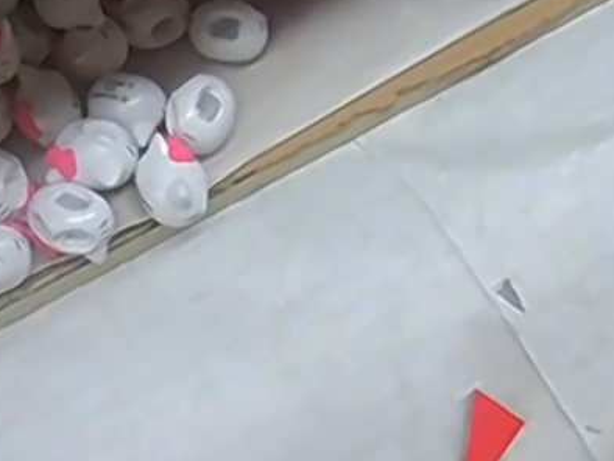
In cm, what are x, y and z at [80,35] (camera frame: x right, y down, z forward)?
(-7.4, -6.4, 32.5)

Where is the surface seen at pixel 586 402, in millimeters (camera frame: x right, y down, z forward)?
(83, 51, 307)

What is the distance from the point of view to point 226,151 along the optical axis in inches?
12.86

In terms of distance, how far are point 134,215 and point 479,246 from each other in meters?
0.111

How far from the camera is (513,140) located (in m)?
0.343

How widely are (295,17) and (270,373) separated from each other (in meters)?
0.126

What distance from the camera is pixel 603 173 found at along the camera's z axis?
34.1 cm

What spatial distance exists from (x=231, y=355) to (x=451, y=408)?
0.068 metres

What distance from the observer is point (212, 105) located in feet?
1.042

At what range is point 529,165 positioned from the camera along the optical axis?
0.340m

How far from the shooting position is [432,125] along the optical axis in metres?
0.347

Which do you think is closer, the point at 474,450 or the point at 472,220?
the point at 474,450

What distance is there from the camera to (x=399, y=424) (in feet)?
0.995

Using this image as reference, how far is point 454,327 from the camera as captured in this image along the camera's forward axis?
316 mm

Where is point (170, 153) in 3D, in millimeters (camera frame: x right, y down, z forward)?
(-42, -24, 306)

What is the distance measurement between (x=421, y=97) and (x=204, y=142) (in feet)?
0.258

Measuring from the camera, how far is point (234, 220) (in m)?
0.332

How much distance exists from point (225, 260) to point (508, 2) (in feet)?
0.444

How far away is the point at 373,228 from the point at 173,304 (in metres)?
0.069

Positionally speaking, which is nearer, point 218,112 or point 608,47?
point 218,112

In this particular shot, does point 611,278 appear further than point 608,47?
No
